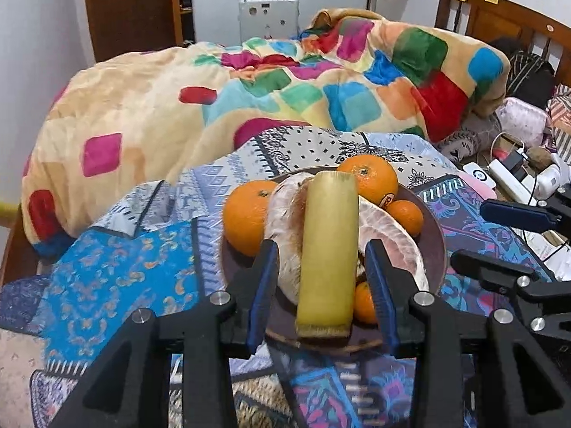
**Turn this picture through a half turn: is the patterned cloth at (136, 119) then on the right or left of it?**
right

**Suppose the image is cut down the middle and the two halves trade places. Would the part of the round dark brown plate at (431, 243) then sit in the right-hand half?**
no

